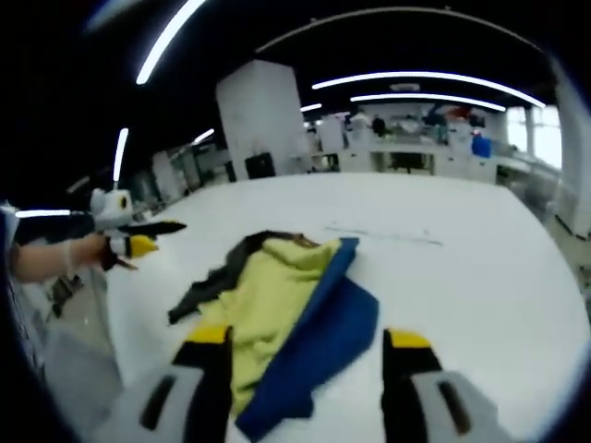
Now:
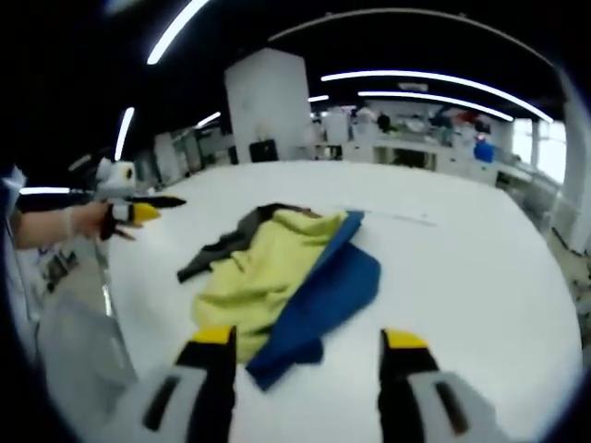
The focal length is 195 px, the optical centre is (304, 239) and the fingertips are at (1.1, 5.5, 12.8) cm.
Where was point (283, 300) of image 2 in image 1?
[270, 351]
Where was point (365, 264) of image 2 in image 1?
[360, 302]
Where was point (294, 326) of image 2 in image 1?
[283, 379]
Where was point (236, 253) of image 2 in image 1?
[223, 294]
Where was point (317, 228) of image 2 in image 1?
[308, 261]
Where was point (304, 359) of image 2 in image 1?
[294, 414]
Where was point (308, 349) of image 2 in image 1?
[298, 404]
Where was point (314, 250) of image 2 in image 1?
[305, 288]
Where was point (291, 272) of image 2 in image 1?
[280, 317]
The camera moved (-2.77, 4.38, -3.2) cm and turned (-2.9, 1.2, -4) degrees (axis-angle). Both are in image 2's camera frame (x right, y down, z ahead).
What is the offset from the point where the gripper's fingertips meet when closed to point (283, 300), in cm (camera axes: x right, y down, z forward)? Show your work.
In image 1: (270, 351)
Lens distortion: too large to triangulate
Depth: about 25.2 cm
Right of the camera: about -2.9 cm
Down from the camera: about 8.2 cm
Offset = (right, down, depth) - fingertips = (-2.9, 8.2, 25.2) - (1.1, 5.5, 12.8) = (-4.0, 2.7, 12.4) cm
Is that point where the fingertips would close? no
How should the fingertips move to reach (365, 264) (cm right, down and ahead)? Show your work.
In image 1: (360, 302)
Lens distortion: too large to triangulate
Depth: about 29.5 cm
Right of the camera: about 9.5 cm
Down from the camera: about 3.9 cm
Offset = (right, down, depth) - fingertips = (9.5, 3.9, 29.5) - (1.1, 5.5, 12.8) = (8.4, -1.6, 16.7) cm
Is that point where the fingertips would close? no
